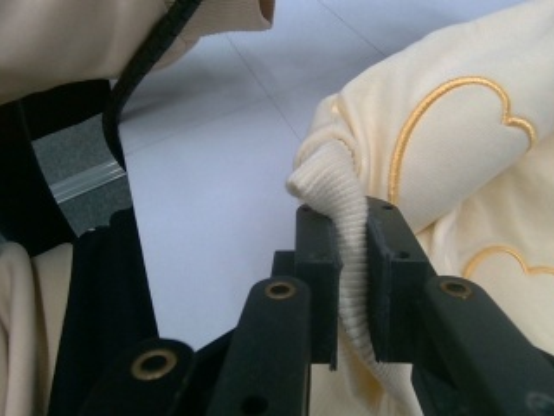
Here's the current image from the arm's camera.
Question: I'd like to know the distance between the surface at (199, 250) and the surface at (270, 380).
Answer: 15.8 cm

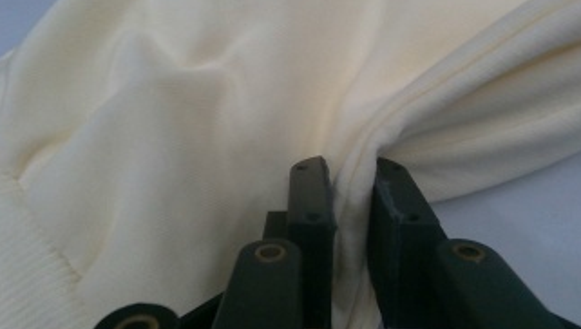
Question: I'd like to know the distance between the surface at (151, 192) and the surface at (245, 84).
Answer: 4.7 cm

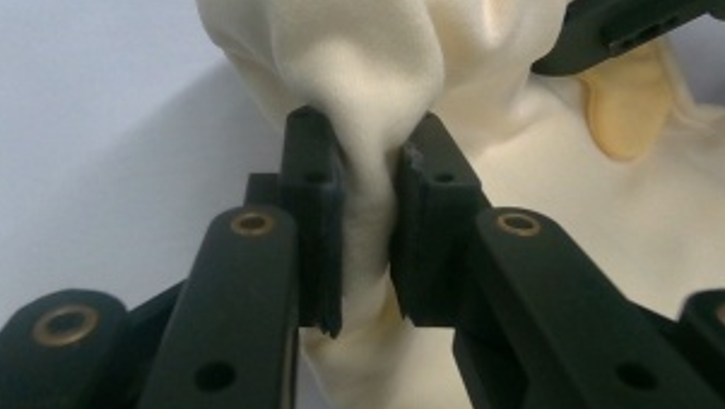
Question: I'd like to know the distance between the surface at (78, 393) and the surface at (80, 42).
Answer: 13.1 cm

